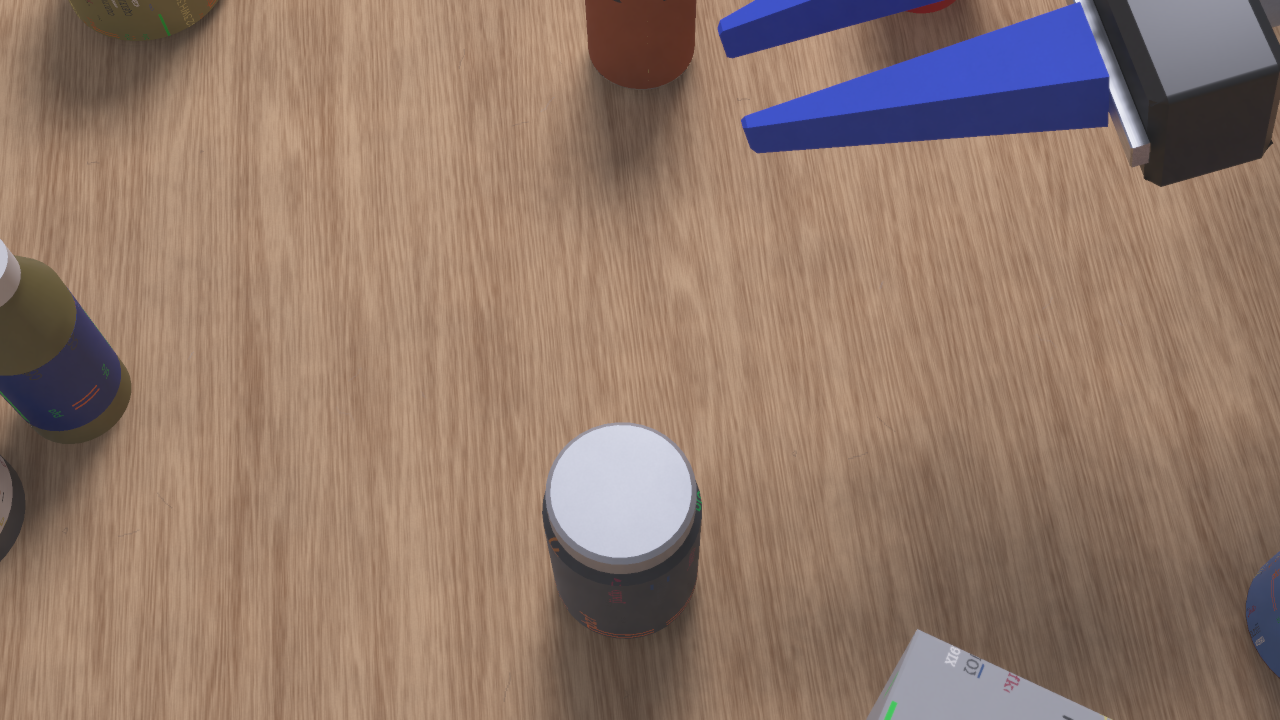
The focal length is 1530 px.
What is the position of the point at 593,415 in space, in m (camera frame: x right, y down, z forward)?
(-0.021, 0.025, 0.679)

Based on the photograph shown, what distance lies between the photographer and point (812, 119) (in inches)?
18.94

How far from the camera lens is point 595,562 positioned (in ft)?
1.806

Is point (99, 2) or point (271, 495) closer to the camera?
point (271, 495)

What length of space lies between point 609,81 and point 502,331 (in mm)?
144

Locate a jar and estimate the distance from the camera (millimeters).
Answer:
(623,529), 551 millimeters

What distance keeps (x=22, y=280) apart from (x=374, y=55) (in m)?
0.237

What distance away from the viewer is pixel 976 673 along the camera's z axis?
1.113ft

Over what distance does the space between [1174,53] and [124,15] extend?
0.514 meters

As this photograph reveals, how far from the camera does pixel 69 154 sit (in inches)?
29.21

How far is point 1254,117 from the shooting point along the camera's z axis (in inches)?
17.69

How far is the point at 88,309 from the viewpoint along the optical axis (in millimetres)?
705

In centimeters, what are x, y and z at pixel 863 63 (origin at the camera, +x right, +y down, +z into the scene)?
(11.1, -14.8, 76.0)

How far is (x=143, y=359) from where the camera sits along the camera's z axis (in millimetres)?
694

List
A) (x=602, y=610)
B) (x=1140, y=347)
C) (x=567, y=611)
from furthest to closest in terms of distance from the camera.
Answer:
(x=1140, y=347) → (x=567, y=611) → (x=602, y=610)

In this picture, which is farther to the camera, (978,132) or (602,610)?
(602,610)

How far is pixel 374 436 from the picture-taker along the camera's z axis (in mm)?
676

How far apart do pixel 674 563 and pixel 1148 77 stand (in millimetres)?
241
